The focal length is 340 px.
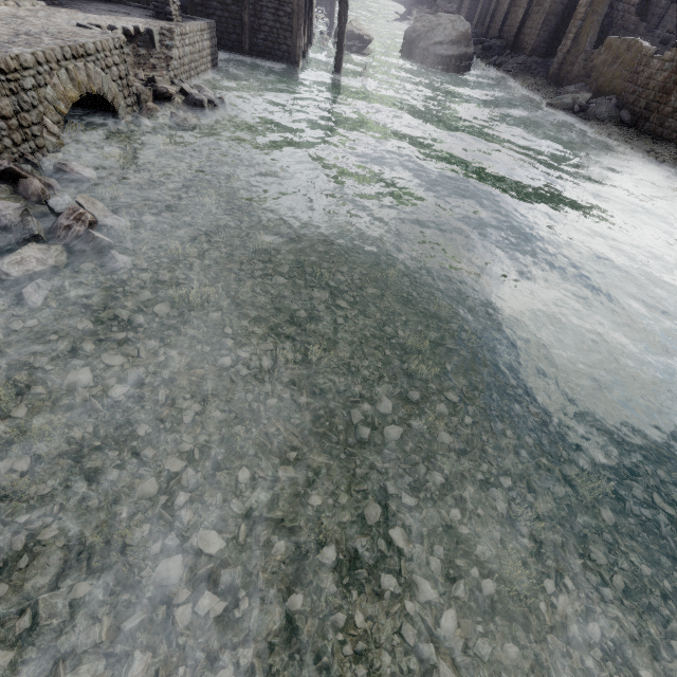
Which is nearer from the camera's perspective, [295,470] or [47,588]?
[47,588]

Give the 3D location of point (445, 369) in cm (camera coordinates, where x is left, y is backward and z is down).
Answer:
(-171, -538, 50)

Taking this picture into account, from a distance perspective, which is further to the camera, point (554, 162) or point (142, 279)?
point (554, 162)

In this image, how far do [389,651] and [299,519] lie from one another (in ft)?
4.27

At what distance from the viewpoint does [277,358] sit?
15.6 feet

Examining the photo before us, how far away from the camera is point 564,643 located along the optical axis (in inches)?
126

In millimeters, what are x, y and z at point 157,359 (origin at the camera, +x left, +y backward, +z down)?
(2347, -4379, 267)

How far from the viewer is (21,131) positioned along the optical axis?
611 centimetres

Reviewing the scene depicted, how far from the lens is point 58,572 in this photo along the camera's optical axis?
2.79m

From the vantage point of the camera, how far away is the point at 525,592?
343 centimetres

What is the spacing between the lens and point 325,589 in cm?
311

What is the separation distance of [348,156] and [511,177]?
672 cm

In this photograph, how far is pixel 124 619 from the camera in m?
2.69

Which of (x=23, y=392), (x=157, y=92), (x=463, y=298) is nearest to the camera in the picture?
(x=23, y=392)

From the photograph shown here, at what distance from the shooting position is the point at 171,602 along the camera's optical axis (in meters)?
2.81

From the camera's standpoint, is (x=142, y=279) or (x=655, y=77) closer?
(x=142, y=279)

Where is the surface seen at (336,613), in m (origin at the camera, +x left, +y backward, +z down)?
(0.01, -2.99, 2.43)

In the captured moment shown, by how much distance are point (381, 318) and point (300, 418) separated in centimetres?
243

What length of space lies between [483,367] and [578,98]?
25849 millimetres

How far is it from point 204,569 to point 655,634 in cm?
447

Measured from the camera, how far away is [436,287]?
6.97 metres

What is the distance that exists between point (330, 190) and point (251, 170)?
214 cm

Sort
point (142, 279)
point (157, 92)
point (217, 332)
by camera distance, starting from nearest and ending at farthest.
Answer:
point (217, 332) → point (142, 279) → point (157, 92)
